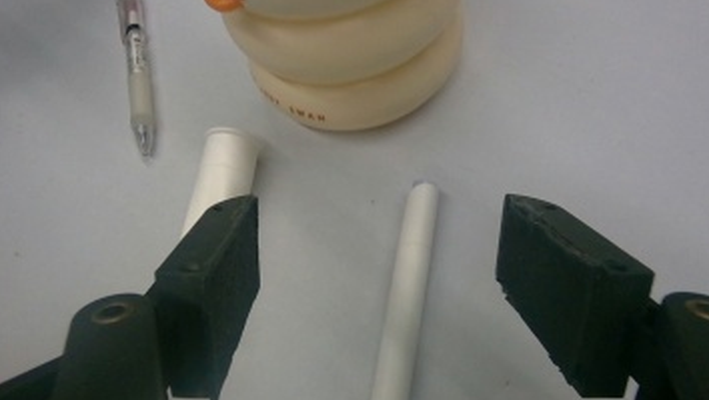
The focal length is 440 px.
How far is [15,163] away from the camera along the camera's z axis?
236 mm

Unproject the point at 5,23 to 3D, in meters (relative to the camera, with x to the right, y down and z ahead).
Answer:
(-0.246, -0.125, 0.295)

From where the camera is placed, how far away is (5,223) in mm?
218

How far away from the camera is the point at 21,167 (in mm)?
234

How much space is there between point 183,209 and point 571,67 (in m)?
0.19

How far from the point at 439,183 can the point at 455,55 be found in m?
0.06

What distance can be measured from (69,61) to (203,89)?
0.344 ft

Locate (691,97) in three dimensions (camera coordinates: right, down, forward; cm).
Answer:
(13.9, -4.3, 18.3)

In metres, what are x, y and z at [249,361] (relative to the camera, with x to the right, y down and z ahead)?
(-0.041, 0.062, 0.167)

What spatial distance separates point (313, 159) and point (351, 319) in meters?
0.08

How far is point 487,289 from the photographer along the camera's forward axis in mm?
164

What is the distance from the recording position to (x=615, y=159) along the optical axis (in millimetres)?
177

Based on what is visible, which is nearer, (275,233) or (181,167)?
(275,233)

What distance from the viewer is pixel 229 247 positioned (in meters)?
0.08

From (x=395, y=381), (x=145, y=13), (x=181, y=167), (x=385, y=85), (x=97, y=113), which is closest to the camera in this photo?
(x=395, y=381)

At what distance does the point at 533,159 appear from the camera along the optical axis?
0.603ft

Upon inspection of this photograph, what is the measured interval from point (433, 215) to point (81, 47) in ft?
0.82

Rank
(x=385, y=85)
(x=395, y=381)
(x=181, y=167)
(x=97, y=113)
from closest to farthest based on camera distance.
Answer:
1. (x=395, y=381)
2. (x=385, y=85)
3. (x=181, y=167)
4. (x=97, y=113)

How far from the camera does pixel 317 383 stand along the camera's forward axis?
0.523ft

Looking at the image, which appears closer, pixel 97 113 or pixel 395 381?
pixel 395 381

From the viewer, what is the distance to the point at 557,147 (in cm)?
18.4

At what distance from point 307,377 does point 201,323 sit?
104 mm

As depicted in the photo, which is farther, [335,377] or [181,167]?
[181,167]
